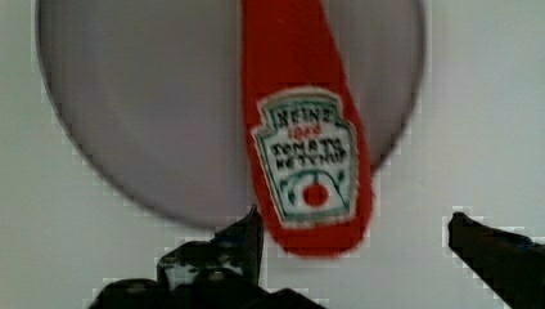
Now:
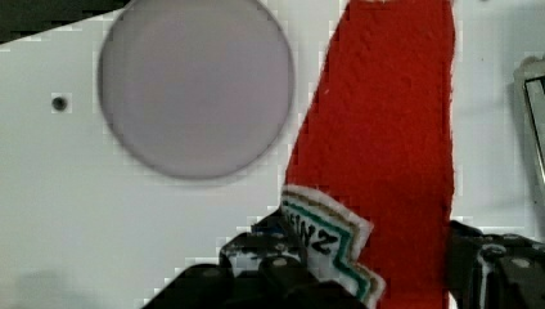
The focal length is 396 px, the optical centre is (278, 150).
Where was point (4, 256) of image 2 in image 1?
out of view
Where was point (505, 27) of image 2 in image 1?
out of view
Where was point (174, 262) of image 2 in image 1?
out of view
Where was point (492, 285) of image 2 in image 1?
on the gripper
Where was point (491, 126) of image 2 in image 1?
out of view
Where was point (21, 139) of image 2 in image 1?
out of view
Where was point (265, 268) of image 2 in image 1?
on the gripper
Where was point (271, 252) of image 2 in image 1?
on the gripper
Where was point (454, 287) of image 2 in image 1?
on the gripper
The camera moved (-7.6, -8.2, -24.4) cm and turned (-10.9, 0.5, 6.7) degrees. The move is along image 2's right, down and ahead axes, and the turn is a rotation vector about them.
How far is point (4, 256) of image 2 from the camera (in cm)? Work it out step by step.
In image 1: out of view, so can't triangulate
Depth by eye: about 46.2 cm
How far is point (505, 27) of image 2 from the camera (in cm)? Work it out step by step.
In image 1: out of view, so can't triangulate
Depth by eye: about 47.2 cm
